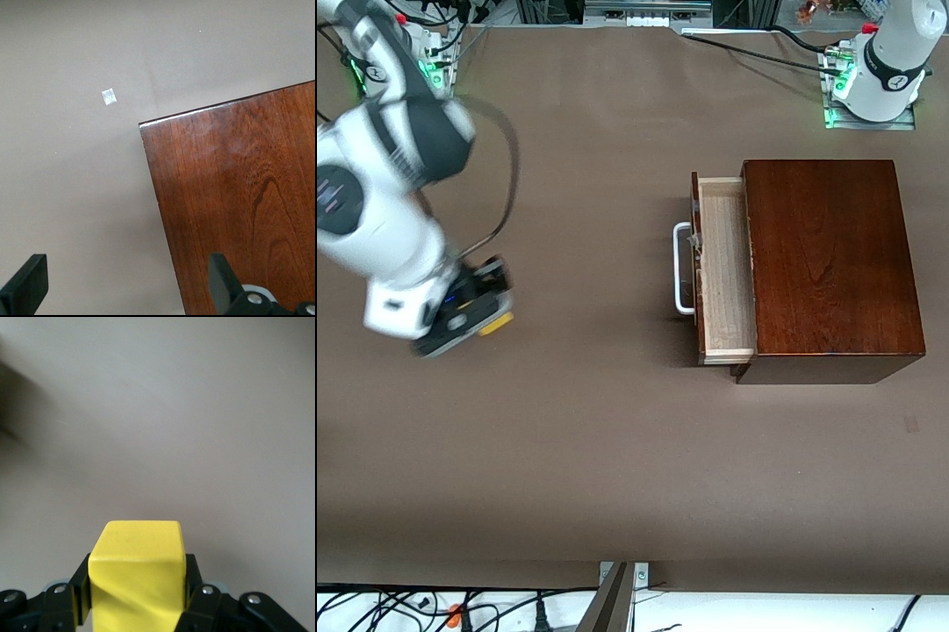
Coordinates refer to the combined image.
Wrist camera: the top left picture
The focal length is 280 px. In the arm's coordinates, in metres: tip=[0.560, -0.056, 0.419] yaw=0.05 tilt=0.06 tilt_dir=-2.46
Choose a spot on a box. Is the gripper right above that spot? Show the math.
Box: pixel (256, 196)
Going straight down, the gripper lands at: (150, 160)
Gap right in the picture: about 0.153 m
Gap up in the picture: about -0.023 m
Picture right, in the arm's axes = (cos(yaw), sin(yaw)) = (cos(0.05), sin(0.05)) = (0.999, 0.050)
Picture up, in the arm's axes = (-sin(yaw), cos(yaw)) = (-0.050, 0.999)
Move = gap right * picture right + gap up * picture up = 0.153 * (0.999, 0.050) + (-0.023) * (-0.050, 0.999) = (0.154, -0.015) m
New position = tip + move = (0.560, -0.056) + (0.154, -0.015) = (0.714, -0.071) m
Length of the move = sqrt(0.154^2 + (-0.015)^2) = 0.155 m
Lined up (within 0.02 m)? 0.155 >= 0.02, so no
